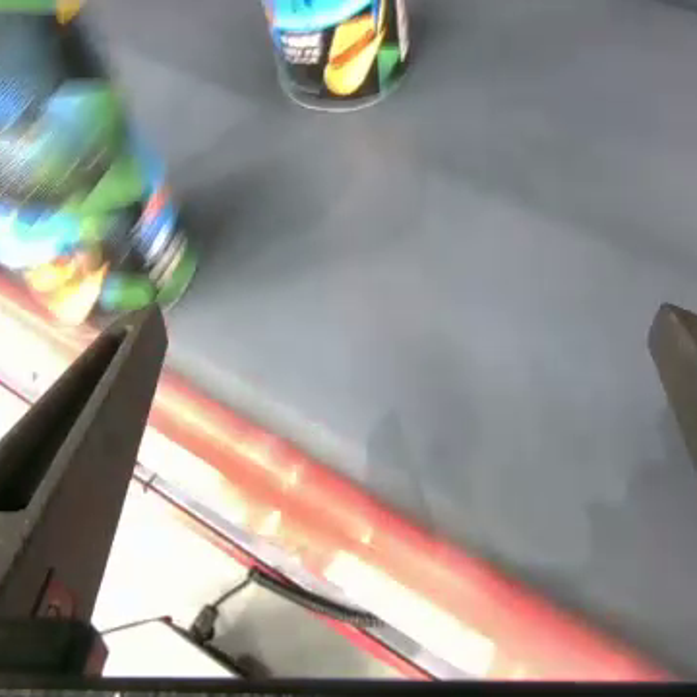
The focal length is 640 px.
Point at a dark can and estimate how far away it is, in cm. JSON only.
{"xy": [339, 37], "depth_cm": 27.7}
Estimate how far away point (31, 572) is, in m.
0.07
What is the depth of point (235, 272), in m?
0.27
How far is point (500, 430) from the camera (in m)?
0.23
